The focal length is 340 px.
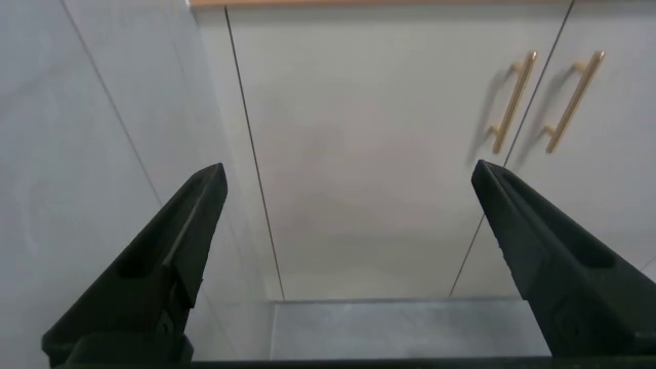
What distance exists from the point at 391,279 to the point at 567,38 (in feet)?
1.804

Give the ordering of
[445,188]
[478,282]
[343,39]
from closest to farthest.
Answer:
[343,39] → [445,188] → [478,282]

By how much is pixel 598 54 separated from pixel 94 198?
0.542 m

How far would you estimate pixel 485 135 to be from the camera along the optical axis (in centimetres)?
48.8

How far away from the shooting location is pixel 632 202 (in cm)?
57.2

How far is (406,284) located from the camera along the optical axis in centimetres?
77.9

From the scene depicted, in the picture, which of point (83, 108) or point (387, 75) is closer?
point (83, 108)

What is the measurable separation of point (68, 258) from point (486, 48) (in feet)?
1.468

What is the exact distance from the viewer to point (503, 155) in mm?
510

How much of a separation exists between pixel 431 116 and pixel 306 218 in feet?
0.925

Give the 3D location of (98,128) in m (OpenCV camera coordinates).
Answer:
(-0.147, -0.038, 0.211)

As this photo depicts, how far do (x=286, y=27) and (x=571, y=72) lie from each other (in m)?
0.362

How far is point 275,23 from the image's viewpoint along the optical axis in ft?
1.212

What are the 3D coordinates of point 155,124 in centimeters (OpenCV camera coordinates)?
(-14.5, -5.4, 27.8)

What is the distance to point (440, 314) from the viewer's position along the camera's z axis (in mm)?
883

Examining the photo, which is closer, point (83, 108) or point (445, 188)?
point (83, 108)

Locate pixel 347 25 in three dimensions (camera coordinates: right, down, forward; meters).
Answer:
(0.022, -0.184, 0.372)

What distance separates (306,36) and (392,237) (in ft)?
1.346

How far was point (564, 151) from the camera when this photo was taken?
502 mm

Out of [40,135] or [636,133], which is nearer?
[40,135]

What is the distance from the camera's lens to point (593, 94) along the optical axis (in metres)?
0.442

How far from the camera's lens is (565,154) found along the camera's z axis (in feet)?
1.661

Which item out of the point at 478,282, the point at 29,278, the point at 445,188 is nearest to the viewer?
the point at 29,278
